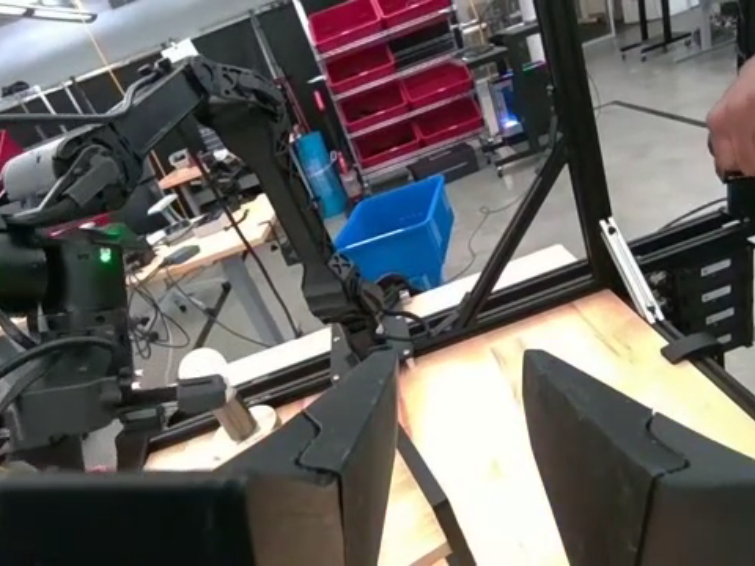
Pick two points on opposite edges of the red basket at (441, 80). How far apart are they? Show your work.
Actual size ≈ 53.1 cm
Opposite edges: (404, 94), (469, 73)
Size in the image = √((469 − 404)² + (94 − 73)²) = 68 px
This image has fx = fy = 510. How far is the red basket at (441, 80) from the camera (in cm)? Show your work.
Depth = focal length × actual size ÷ size in the image = 510 × 53.1 ÷ 68 = 398.2 cm
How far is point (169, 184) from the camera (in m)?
3.713
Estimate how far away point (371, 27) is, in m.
3.896
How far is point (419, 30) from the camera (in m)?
3.927
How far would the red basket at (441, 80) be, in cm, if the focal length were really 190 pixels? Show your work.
Depth = focal length × actual size ÷ size in the image = 190 × 53.1 ÷ 68 = 148.4 cm
